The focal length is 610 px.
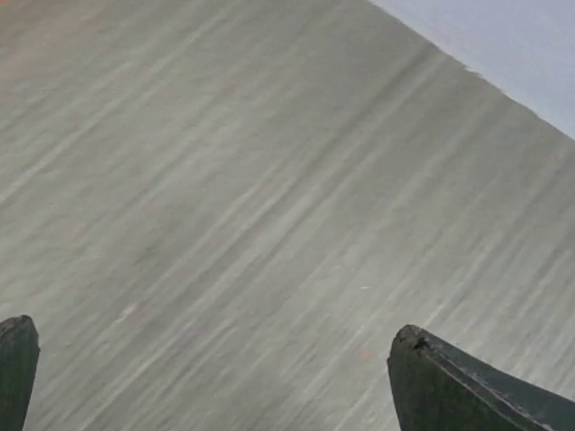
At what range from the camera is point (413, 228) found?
246 millimetres

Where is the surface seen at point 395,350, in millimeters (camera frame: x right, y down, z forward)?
(26, 33, 147)

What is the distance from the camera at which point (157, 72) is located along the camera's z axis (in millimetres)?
268

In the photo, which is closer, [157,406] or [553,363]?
[157,406]

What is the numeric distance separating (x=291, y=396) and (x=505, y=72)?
0.18 m

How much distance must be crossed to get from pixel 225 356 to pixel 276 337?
0.065 feet

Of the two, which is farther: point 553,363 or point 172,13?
point 172,13

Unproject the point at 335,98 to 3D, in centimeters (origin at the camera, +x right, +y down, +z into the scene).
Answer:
(2.0, -5.0, 27.2)

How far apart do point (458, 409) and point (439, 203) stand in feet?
0.50

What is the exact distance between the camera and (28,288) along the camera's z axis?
216mm

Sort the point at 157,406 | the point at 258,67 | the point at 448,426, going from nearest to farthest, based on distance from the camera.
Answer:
the point at 448,426, the point at 157,406, the point at 258,67

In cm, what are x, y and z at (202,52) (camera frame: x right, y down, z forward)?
(-3.9, -7.3, 27.6)

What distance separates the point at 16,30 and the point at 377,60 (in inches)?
6.47

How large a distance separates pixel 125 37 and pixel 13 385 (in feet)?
0.63

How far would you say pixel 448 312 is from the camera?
0.23 meters

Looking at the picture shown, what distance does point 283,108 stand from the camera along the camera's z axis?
0.27m

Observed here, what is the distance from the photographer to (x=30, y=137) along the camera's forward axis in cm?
24.6

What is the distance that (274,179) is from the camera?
0.25 m

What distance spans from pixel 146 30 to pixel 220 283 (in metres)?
0.13

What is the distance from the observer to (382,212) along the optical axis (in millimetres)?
248

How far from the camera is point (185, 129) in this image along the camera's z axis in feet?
0.84

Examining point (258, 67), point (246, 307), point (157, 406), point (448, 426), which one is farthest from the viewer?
point (258, 67)

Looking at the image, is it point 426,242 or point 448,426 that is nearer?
point 448,426
